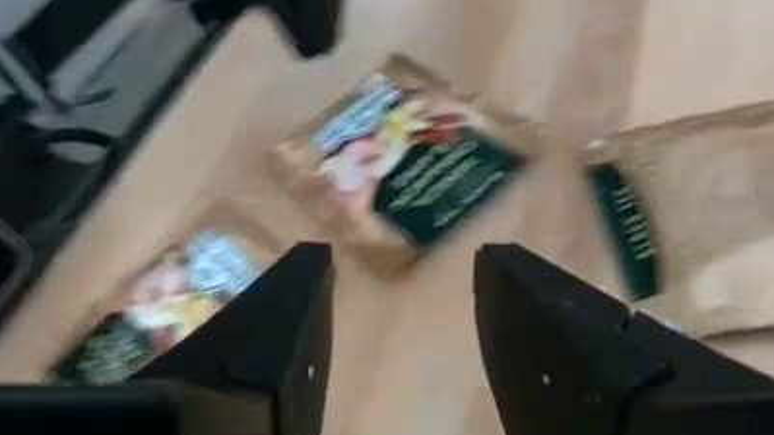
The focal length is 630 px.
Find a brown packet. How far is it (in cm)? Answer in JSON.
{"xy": [410, 152], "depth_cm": 20.7}
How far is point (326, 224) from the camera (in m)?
0.20
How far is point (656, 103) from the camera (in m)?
0.18
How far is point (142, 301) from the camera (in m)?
0.19
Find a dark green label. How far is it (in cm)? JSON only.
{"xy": [625, 222], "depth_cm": 16.2}
